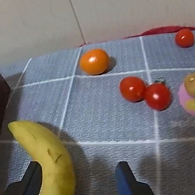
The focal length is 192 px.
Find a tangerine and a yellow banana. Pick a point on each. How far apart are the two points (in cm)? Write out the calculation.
Tangerine: at (94, 61), depth ≈ 24.3 cm
Yellow banana: at (50, 171), depth ≈ 15.2 cm
Offset in the image plane ≈ 12.4 cm
Depth offset = 24.3 − 15.2 = 9.1 cm
Straight-line distance = √(offset in the image plane² + depth offset²) = √(12.4² + 9.1²) = 15.4 cm
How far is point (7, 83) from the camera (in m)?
0.30
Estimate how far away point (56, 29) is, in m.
0.35
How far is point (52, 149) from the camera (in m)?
0.17
